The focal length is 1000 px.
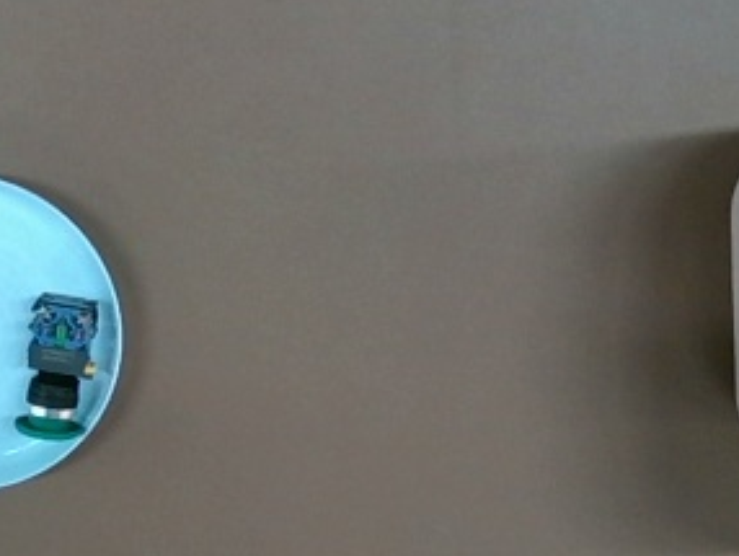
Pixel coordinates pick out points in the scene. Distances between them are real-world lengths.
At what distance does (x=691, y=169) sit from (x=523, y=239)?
104mm

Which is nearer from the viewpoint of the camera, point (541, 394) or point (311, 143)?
point (311, 143)

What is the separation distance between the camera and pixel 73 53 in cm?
54.4

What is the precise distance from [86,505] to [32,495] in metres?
0.033

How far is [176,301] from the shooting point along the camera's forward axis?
57.7 cm

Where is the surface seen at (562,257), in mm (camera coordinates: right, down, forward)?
(110, -13, 604)

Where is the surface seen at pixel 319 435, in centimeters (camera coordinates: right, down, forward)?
(-3.1, 9.3, 60.3)

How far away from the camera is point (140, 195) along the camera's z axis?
0.563 m

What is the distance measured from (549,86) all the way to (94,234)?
27.4 cm

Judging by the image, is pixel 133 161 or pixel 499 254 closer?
pixel 133 161

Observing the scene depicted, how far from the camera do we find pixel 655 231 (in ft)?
1.998

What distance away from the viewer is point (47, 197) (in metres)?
0.557

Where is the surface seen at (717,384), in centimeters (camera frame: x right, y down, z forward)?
(20.4, 6.2, 63.1)

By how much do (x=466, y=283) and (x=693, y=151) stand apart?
0.494ft

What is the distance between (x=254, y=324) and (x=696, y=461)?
0.280 metres

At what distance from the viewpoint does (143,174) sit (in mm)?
562

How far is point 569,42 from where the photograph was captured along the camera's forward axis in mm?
583

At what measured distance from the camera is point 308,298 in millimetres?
587

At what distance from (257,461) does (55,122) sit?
0.232m

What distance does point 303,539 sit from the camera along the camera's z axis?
0.612m

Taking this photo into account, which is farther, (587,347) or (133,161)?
(587,347)
